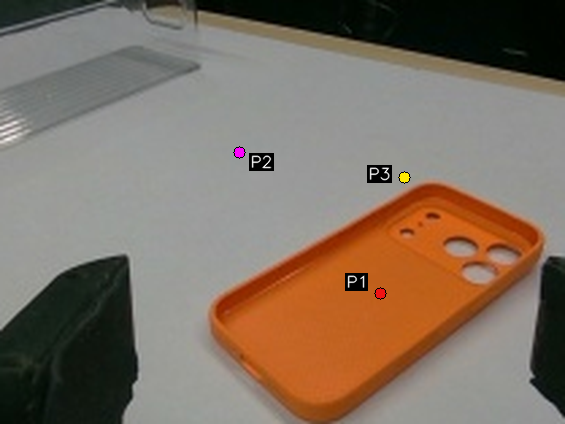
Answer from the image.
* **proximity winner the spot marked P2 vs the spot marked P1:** the spot marked P1
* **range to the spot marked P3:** 354 mm
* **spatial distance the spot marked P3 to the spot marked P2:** 107 mm
